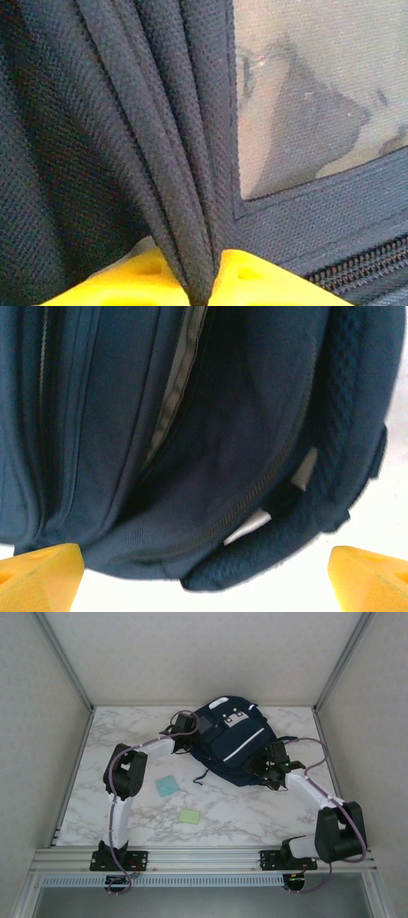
Query: please estimate depth for pixel (x=276, y=299)
A rough figure will do. Answer in a sentence.
Result: The camera depth at pixel (x=276, y=299) is 72 mm.
Query: camera to pixel (x=134, y=273) distance pls
A rough figure will do. Answer in a sentence.
Result: Pixel (x=134, y=273) has a depth from the camera of 79 mm.
Query: Let me know whether pixel (x=158, y=32) is farther from the camera than 48 mm. True or false?
Result: true
Query: Tell me the distance from the viewpoint to pixel (x=139, y=198). A rough figure will do. Answer in a sentence.
Result: From the lens, pixel (x=139, y=198) is about 71 mm away.
Query: How far away does pixel (x=204, y=199) sit from the point where this was shot? A rough figure will do. Answer in a sentence.
Result: The z-distance from the camera to pixel (x=204, y=199) is 76 mm.
